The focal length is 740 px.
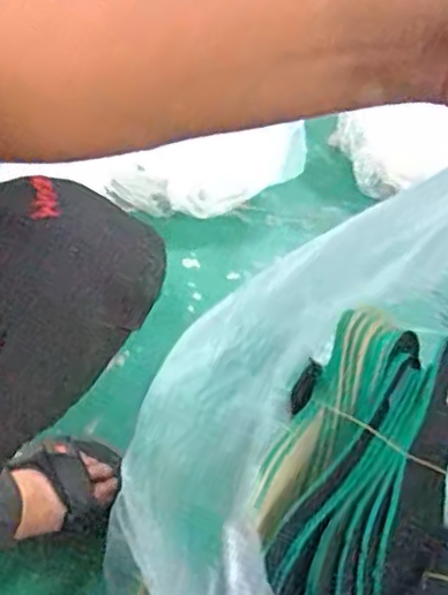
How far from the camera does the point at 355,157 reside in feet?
3.472

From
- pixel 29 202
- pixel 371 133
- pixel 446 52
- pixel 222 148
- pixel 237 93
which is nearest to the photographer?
pixel 446 52

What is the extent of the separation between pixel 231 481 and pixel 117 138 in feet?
0.620

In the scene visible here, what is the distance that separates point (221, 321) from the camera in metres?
0.522

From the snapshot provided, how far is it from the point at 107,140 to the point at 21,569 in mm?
524

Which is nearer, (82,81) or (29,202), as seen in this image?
(82,81)

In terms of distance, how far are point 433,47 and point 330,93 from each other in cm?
4.1

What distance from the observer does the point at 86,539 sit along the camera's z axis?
0.704 meters

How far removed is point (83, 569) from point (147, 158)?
482mm

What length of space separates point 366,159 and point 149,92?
0.796 metres

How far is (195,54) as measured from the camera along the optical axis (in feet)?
0.880

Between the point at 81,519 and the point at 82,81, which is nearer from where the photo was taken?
the point at 82,81

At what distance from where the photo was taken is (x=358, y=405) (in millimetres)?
653

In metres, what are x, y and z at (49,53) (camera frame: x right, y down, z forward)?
(-0.071, -0.099, 0.289)

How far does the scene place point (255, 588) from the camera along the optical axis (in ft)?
1.251

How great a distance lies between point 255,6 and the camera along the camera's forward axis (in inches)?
9.88

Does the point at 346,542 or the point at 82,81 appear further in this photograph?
the point at 346,542

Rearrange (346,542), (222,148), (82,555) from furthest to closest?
(222,148) → (82,555) → (346,542)

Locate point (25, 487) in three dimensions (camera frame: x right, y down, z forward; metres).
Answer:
(-0.189, 0.181, 0.696)

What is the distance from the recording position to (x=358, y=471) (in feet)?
2.036

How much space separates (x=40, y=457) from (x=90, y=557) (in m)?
0.105

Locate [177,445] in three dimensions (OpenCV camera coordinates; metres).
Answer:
(-0.031, 0.095, 0.482)

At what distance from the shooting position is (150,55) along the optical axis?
27.5cm
